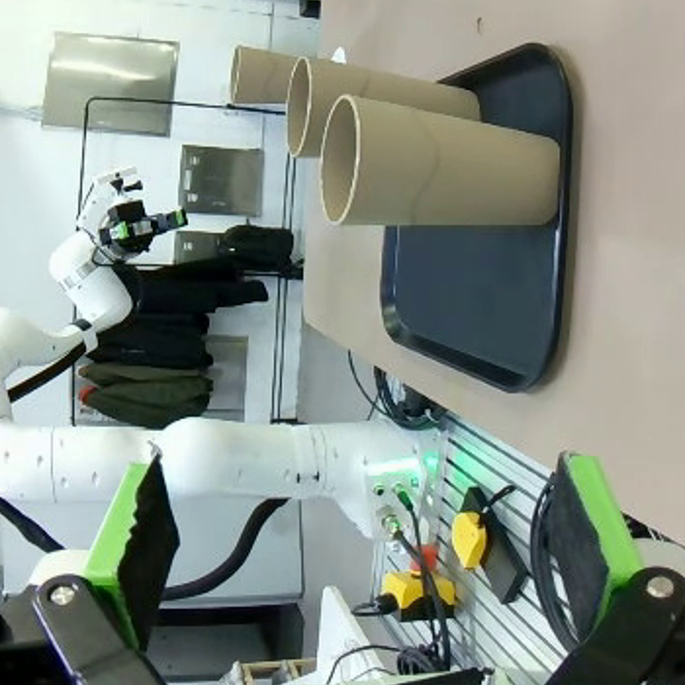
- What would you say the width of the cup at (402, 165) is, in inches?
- Best guess: 2.8 inches.
